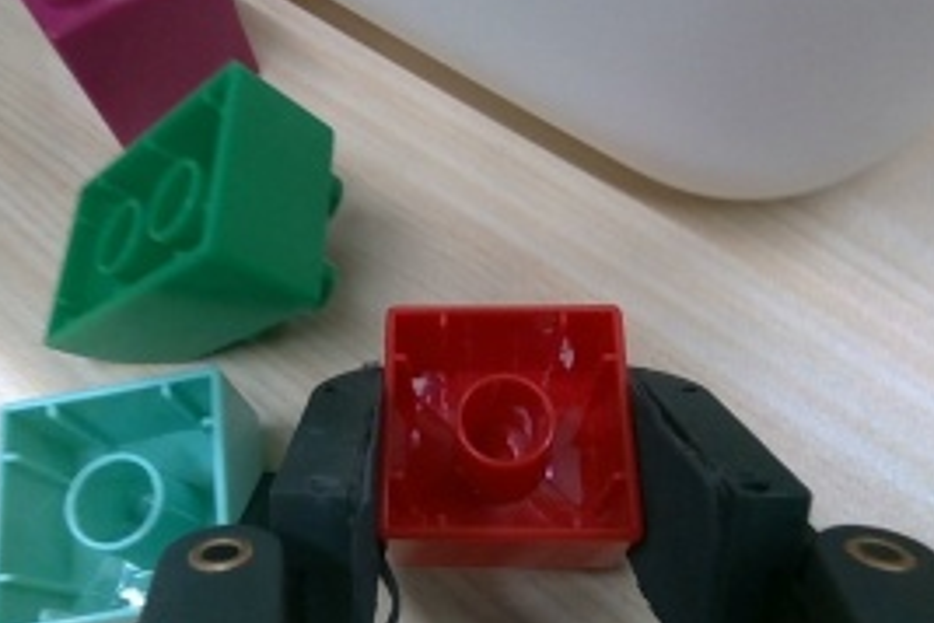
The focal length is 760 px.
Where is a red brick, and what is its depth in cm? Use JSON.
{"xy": [505, 418], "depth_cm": 9.0}
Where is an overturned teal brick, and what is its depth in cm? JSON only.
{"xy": [117, 509], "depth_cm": 10.4}
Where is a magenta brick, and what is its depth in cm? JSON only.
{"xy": [134, 19], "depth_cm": 12.9}
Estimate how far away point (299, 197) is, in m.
0.111
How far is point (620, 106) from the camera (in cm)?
11.6
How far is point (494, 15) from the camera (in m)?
0.118
